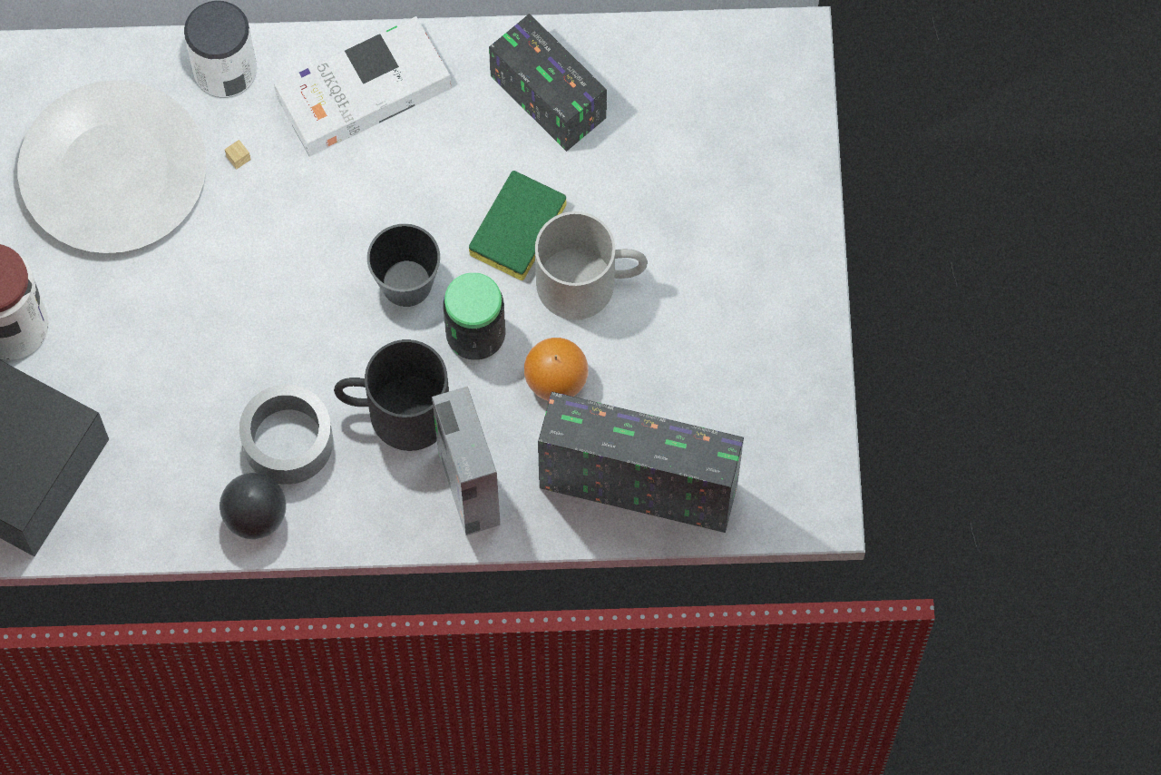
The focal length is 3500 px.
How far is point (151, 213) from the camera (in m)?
4.005
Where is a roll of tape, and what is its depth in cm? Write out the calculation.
Position in the image: (273, 405)
Edge pixels: (276, 385), (296, 483)
Size in pixels = sqrt((296 - 276)^2 + (483 - 385)^2) = 100 px
True size ≈ 11.1 cm
Depth = focal length * true size / size in pixels = 3500 * 11.1 / 100 = 388.5 cm
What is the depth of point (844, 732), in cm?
367.7
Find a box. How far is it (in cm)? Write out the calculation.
Position in the image: (639, 462)
Edge pixels: (538, 438), (737, 485)
Size in pixels = sqrt((737 - 538)^2 + (485 - 438)^2) = 204 px
True size ≈ 21.8 cm
Depth = focal length * true size / size in pixels = 3500 * 21.8 / 204 = 374.0 cm
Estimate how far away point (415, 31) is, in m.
4.052
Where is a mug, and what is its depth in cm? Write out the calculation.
Position in the image: (401, 393)
Edge pixels: (372, 426), (439, 356)
Size in pixels = sqrt((439 - 372)^2 + (426 - 356)^2) = 97 px
True size ≈ 10.7 cm
Depth = focal length * true size / size in pixels = 3500 * 10.7 / 97 = 386.1 cm
